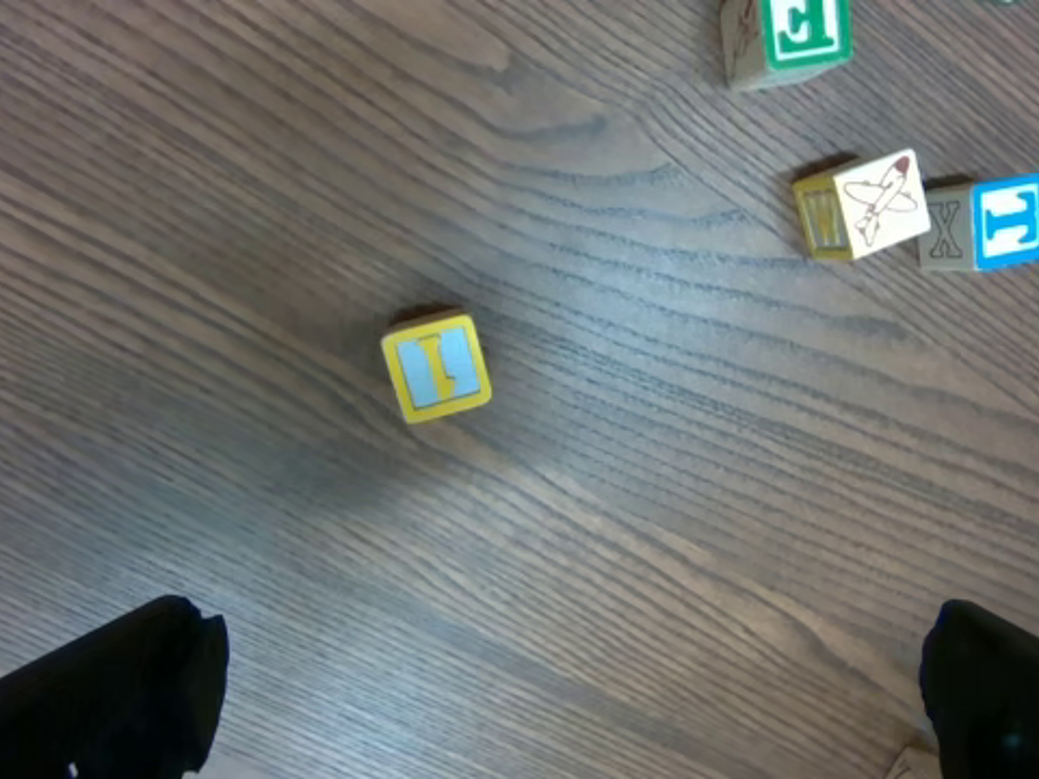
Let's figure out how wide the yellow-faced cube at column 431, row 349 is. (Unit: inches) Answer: 1.1 inches
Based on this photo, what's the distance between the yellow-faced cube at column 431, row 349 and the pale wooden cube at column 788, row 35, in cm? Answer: 15.1 centimetres
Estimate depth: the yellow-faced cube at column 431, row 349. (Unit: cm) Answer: 22.4 centimetres
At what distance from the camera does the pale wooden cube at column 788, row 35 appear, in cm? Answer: 22.2 centimetres
